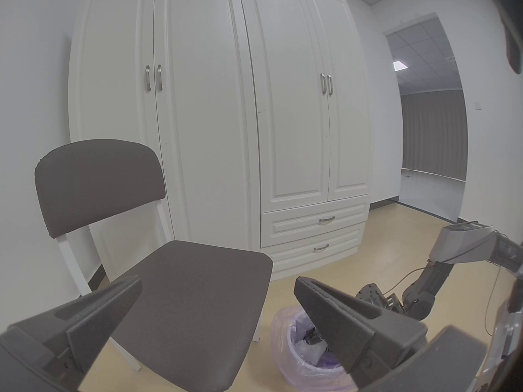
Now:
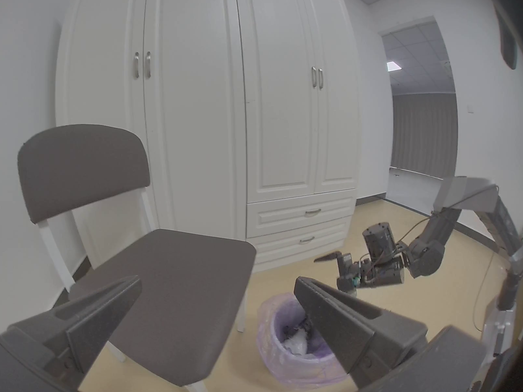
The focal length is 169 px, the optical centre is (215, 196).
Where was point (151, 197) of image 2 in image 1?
[166, 209]
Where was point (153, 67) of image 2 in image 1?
[164, 79]
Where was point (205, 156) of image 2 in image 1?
[219, 167]
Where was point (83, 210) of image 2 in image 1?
[99, 223]
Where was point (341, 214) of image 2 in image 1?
[355, 221]
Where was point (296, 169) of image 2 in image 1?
[309, 177]
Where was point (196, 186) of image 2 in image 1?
[210, 197]
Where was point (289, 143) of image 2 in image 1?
[301, 151]
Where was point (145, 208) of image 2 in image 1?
[161, 219]
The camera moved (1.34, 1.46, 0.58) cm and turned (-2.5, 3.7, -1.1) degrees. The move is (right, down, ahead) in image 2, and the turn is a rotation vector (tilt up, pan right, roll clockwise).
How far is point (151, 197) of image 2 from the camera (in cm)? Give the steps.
In image 1: (166, 209)
Lens distortion: small
Corrected for the turn = (166, 209) rotated by (2.5, -3.7, 1.1) degrees = (154, 201)
Parallax in y = 201 - 197 = 4 px, too small to triangulate
Depth ≈ 66.9 cm
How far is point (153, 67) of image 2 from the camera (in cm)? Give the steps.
In image 1: (164, 79)
Lens distortion: too large to triangulate
Depth ≈ 52.1 cm
